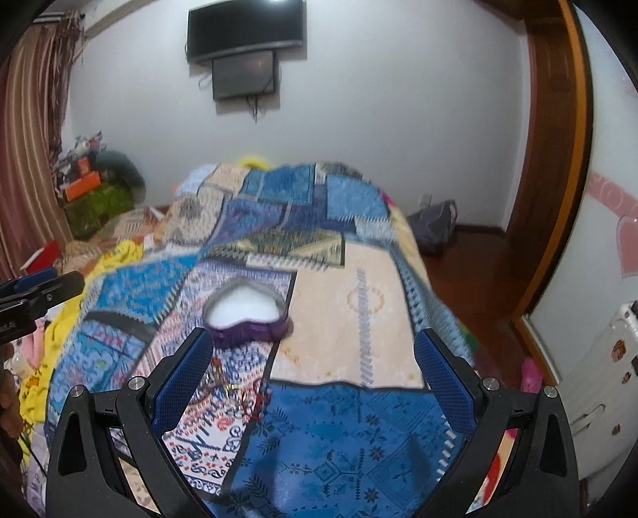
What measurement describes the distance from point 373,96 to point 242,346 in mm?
1546

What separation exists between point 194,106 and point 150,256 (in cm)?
121.1

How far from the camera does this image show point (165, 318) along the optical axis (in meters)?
0.295

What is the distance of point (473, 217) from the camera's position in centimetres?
168.7

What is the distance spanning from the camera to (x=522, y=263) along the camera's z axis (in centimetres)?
138.3

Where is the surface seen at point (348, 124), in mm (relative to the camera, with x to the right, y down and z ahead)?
(234, -863, 1340)

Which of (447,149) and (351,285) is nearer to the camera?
(351,285)

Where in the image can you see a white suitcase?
(598,382)

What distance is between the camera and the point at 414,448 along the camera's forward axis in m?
0.147

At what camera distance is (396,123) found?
131.6 cm

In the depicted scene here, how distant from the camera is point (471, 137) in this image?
4.282ft

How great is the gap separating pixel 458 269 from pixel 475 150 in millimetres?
904

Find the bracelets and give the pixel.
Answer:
(231, 392)

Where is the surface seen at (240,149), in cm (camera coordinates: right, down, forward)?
(-45.8, -73.9, 143.4)

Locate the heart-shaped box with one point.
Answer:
[247,314]

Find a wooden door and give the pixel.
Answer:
(554, 159)

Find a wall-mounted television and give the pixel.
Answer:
(245, 29)

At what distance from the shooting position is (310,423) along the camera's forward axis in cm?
17.3

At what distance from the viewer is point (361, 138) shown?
139.2 centimetres

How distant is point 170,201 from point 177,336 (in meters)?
1.719

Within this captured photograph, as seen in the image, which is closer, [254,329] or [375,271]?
[254,329]
